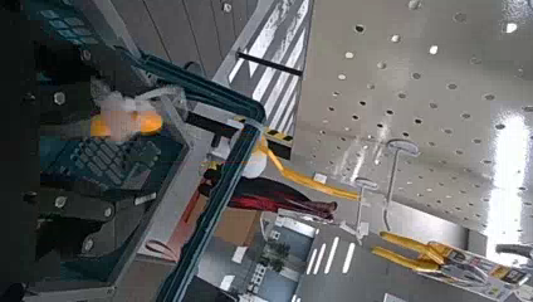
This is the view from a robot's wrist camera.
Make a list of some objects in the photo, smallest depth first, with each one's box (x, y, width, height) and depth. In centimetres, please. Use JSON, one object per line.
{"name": "teal plastic crate", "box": [119, 48, 146, 254], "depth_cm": 21.5}
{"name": "white pegboard", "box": [293, 0, 240, 243], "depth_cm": 21.6}
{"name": "yellow plastic strap", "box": [261, 146, 99, 55], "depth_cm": 31.4}
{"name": "metal pegboard hook", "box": [383, 138, 37, 94], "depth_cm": 32.7}
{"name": "yellow plastic strap", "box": [380, 232, 65, 32], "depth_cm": 40.5}
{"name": "yellow handled pliers", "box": [372, 232, 116, 55], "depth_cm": 41.7}
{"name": "yellow plastic strap", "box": [372, 247, 68, 25], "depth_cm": 42.0}
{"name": "metal pegboard hook", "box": [354, 177, 24, 67], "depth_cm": 46.1}

